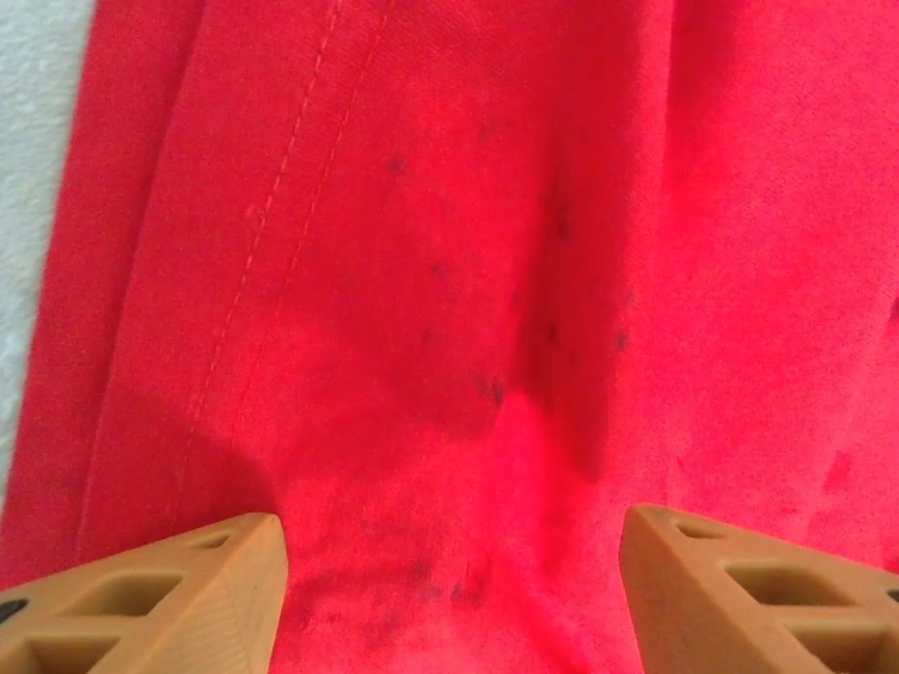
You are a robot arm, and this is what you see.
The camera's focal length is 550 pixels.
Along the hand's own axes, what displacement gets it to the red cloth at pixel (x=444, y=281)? left 0.1 cm, up 4.0 cm, forward 1.6 cm
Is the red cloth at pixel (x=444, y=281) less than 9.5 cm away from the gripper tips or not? yep
